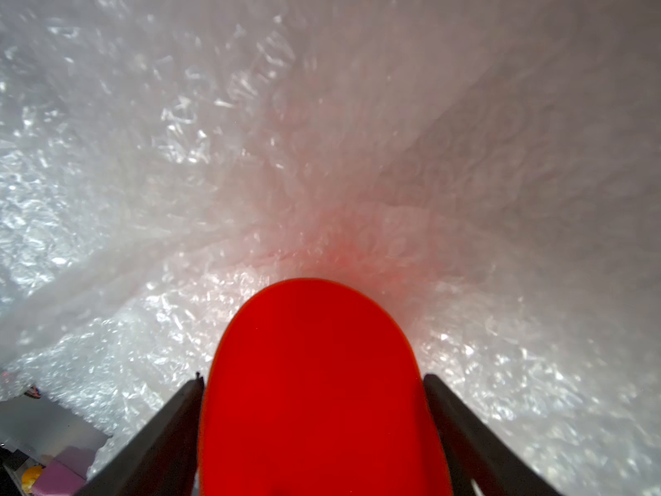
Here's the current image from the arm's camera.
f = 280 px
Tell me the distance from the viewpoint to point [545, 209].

roughly 10.1 centimetres

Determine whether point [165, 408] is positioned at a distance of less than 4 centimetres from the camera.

no

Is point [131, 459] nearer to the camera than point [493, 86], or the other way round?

point [131, 459]

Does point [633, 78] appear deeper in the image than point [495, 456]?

yes

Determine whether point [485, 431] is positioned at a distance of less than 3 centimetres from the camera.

no

